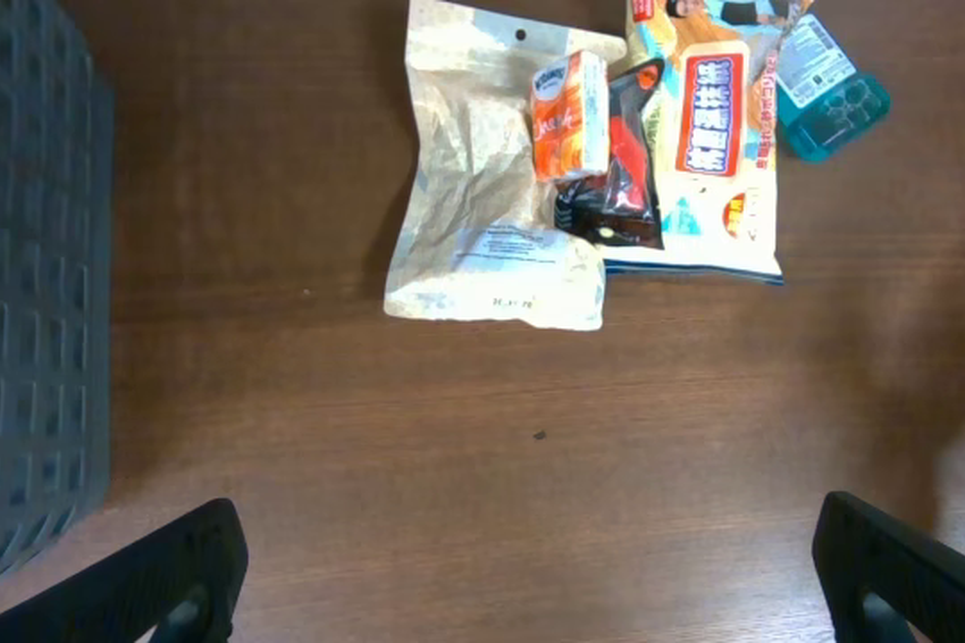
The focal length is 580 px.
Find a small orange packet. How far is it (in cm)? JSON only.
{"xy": [572, 108], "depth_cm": 36.7}
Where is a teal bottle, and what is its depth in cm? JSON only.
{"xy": [831, 104], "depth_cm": 42.2}
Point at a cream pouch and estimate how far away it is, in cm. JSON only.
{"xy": [488, 215], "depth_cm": 38.9}
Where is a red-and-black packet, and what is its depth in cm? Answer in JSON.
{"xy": [622, 170], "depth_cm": 39.3}
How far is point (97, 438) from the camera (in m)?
0.356
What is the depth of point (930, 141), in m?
0.465
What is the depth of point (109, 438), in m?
0.376
